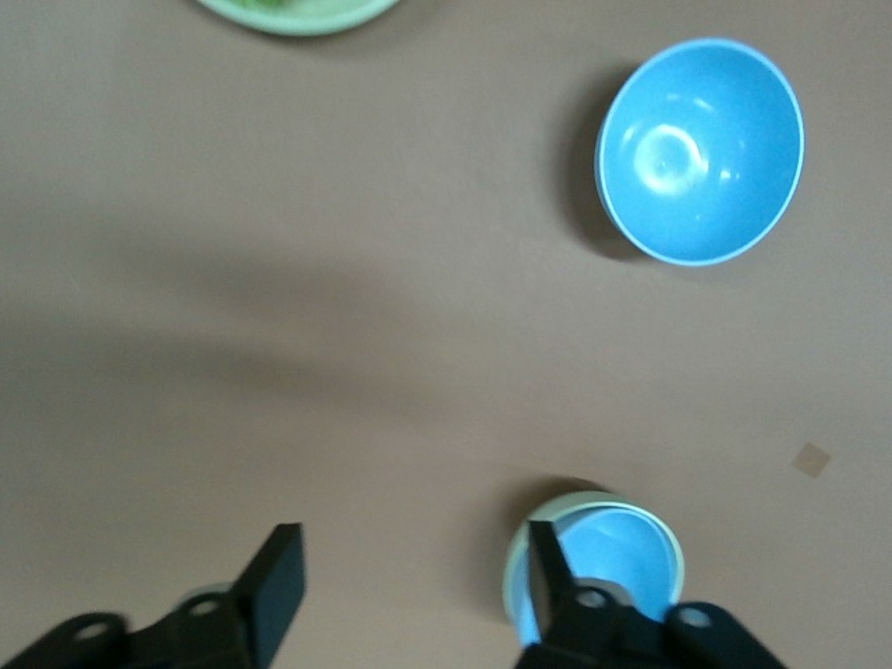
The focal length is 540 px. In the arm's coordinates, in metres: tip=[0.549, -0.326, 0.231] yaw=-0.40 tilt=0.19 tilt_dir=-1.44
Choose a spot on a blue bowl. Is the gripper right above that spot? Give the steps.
Blue bowl: at (701, 140)
Where the gripper would land: (404, 344)
Error right in the picture: about 0.213 m
Error up in the picture: about 0.141 m
Picture right, in the arm's axes = (cos(yaw), sin(yaw)) = (cos(-0.40), sin(-0.40)) = (0.921, -0.389)
Picture up, in the arm's axes = (-sin(yaw), cos(yaw)) = (0.389, 0.921)
Move = error right * picture right + error up * picture up = 0.213 * (0.921, -0.389) + 0.141 * (0.389, 0.921) = (0.251, 0.047) m
Target = tip + move = (0.549, -0.326) + (0.251, 0.047) = (0.800, -0.279) m
Distance to move = sqrt(0.251^2 + 0.047^2) = 0.255 m
Lined up (within 0.02 m)? 0.255 >= 0.02, so no
